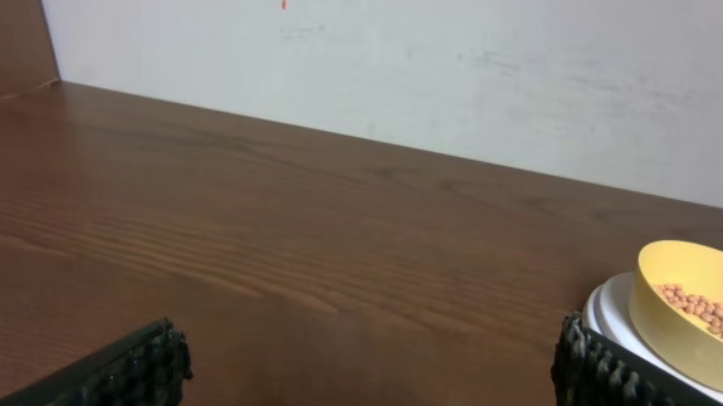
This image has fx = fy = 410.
What distance is the surface at [186, 152] from the camera at? [centimetres] Just the number.
50.4
Depth to the surface at [438, 327], please. [centimetres] Just the number.
32.0
Compute the depth of the surface at [213, 321] in camera coordinates. [centimetres] Just the number.
29.7
